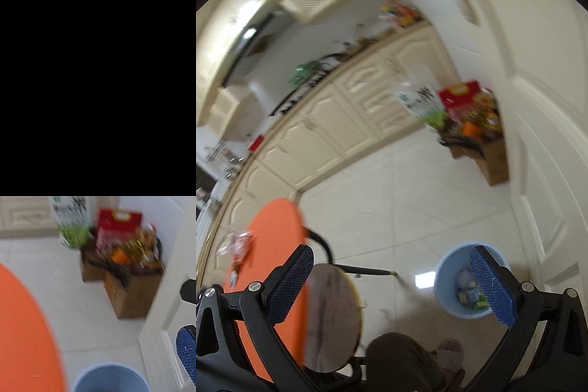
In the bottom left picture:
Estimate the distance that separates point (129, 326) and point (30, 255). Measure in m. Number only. 0.81
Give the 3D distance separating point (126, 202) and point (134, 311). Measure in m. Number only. 0.75
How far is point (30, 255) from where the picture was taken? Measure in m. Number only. 1.50
